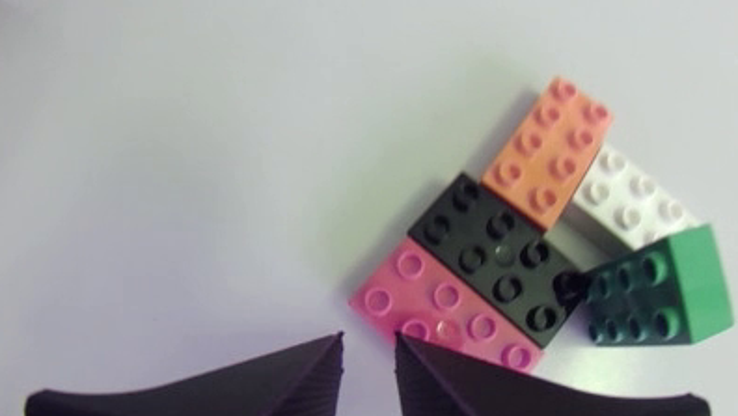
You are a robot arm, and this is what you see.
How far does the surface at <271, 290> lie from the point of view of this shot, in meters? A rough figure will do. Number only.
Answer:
0.16
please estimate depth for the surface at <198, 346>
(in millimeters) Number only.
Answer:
156
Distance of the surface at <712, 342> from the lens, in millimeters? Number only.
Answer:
137
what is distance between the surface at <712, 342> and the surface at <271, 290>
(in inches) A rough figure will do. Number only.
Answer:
8
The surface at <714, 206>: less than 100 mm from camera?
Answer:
no
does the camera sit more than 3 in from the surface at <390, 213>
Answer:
yes
